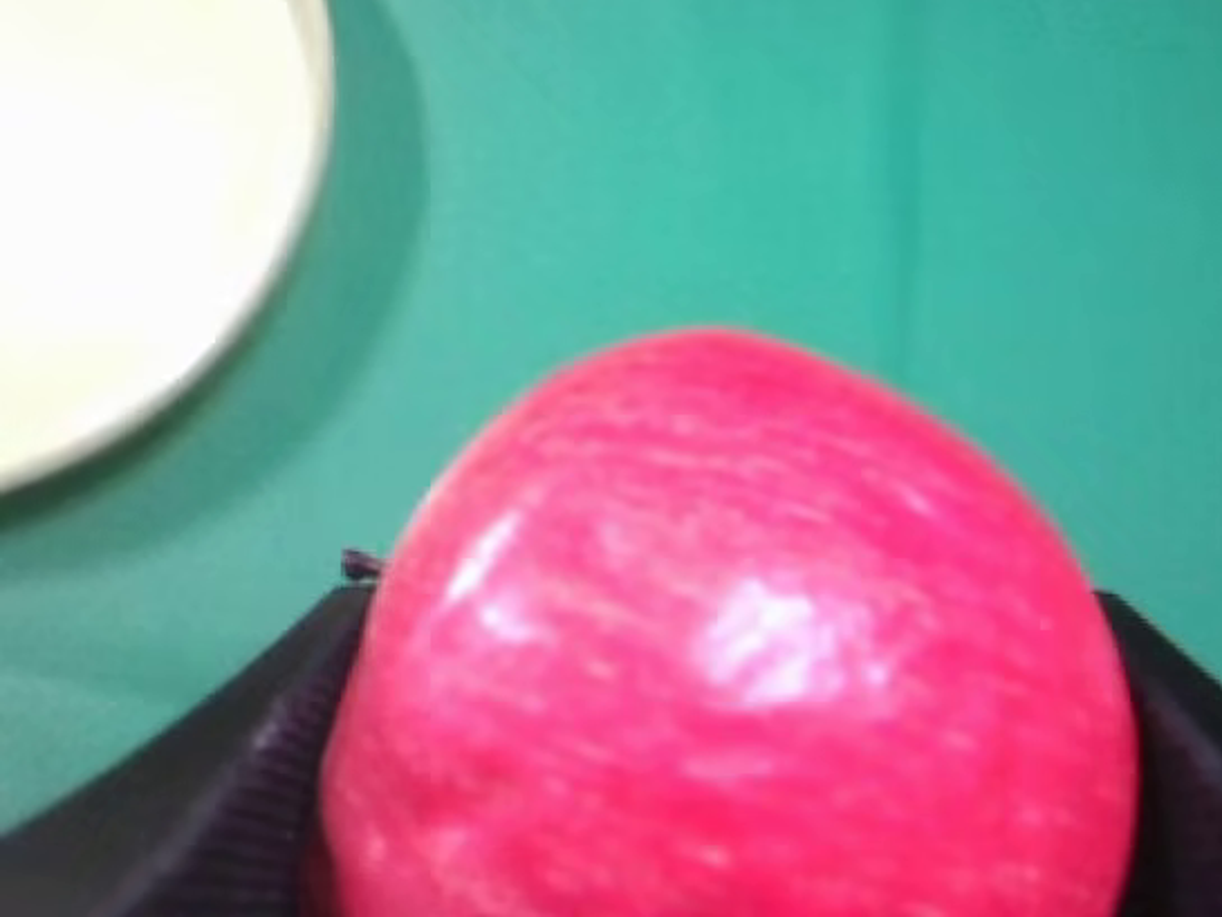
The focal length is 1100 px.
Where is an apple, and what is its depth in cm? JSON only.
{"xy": [729, 642], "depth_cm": 7.6}
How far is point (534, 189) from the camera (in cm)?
26.3
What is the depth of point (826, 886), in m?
0.072
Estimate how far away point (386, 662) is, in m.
0.084
